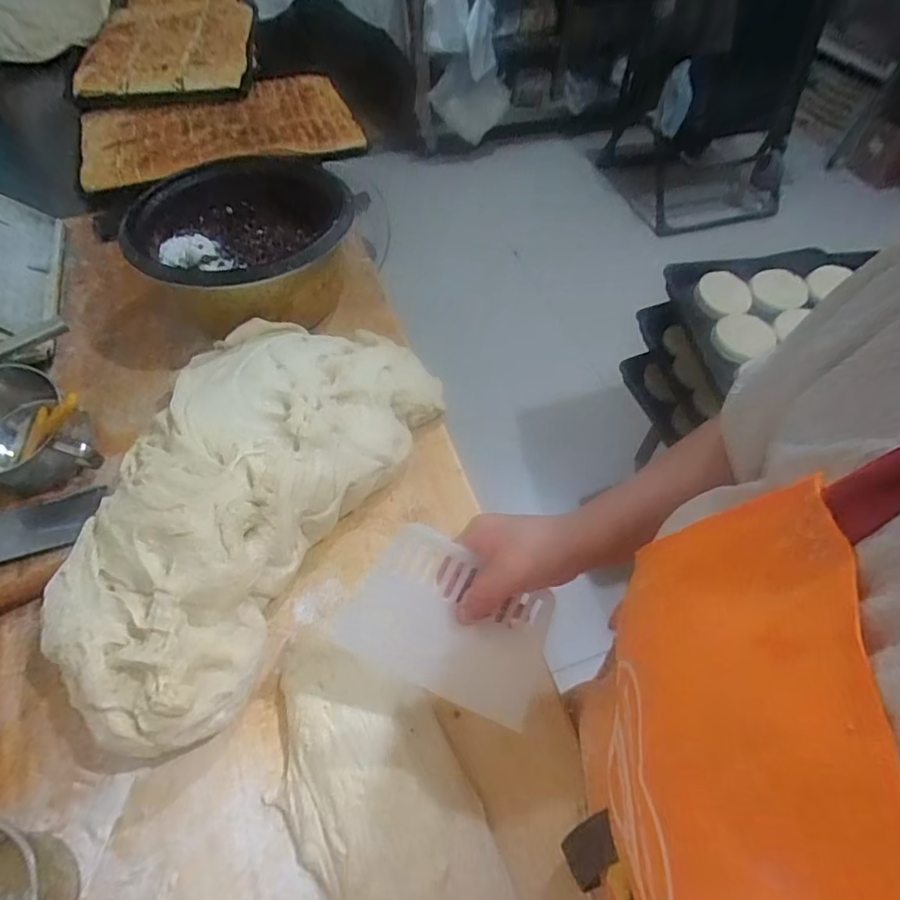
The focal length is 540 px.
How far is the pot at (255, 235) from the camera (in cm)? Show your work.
Opposite edges: (118, 226), (353, 226)
Physical span: about 32.3 cm
Span in pixels = 353 - 118 = 235 px
Distance = focal length * physical span / span in pixels = 540 * 32.3 / 235 = 74.2 cm
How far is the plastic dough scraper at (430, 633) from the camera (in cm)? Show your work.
Opposite edges: (358, 586), (544, 687)
Physical span: about 17.4 cm
Span in pixels = sqrt((544 - 358)^2 + (687 - 586)^2) = 212 px
Distance = focal length * physical span / span in pixels = 540 * 17.4 / 212 = 44.3 cm
